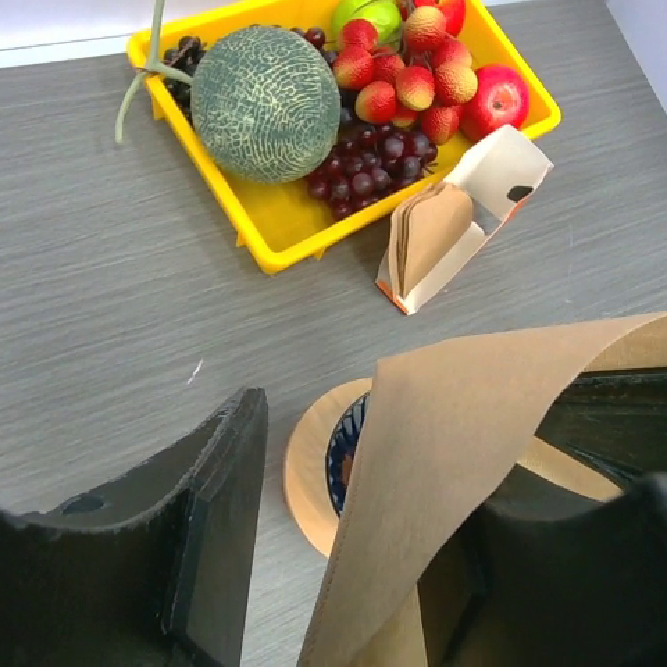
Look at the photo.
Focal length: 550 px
the green melon located at (264,86) width (cm): 11.4
the yellow tray depth estimate (cm): 52.2
